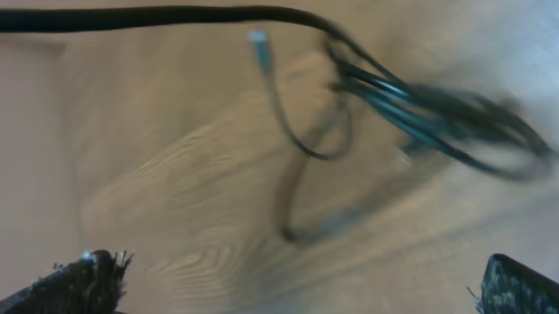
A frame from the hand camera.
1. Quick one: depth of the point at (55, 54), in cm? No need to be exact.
95 cm.
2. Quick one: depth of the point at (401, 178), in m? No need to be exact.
0.30 m.
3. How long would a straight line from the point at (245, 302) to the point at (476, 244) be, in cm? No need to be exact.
29 cm.
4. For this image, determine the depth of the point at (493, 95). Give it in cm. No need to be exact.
25 cm.
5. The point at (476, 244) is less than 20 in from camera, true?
Yes.
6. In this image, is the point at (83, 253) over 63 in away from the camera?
No.
